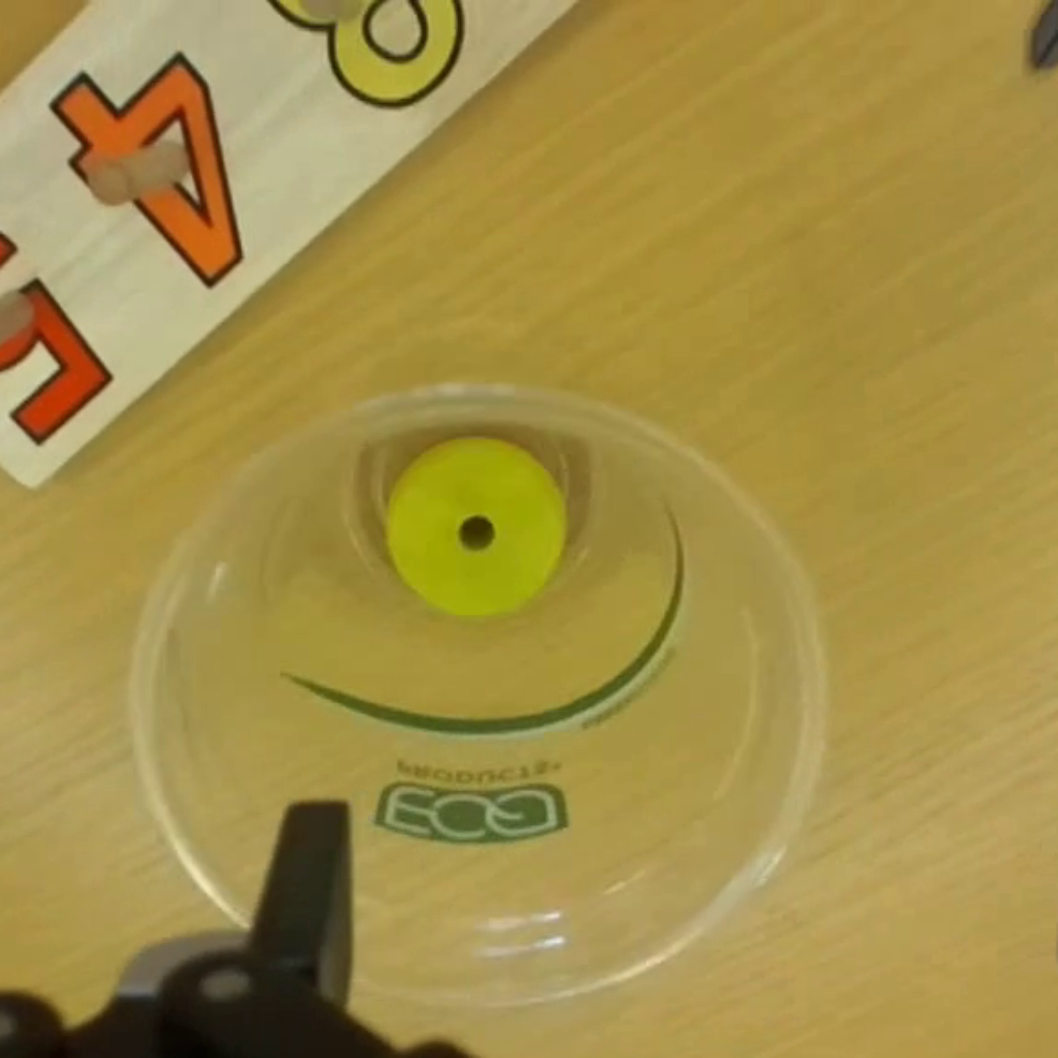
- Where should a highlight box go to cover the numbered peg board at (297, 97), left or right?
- left
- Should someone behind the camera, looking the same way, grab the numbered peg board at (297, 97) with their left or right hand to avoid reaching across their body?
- left
